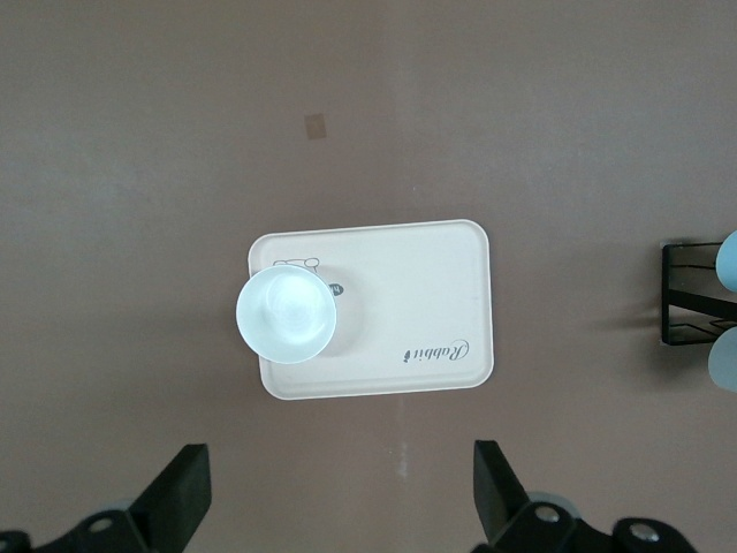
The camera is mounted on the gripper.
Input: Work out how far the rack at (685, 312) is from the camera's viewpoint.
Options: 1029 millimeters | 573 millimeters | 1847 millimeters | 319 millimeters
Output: 573 millimeters
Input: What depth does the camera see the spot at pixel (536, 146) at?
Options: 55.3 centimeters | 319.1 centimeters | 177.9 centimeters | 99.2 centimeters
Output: 55.3 centimeters
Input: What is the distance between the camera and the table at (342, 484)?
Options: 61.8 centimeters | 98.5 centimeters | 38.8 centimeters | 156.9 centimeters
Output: 61.8 centimeters
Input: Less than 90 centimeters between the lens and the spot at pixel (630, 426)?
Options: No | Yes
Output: Yes
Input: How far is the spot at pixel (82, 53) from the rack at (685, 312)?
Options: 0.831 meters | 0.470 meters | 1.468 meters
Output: 0.831 meters
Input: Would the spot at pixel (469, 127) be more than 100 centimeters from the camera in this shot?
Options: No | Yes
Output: No
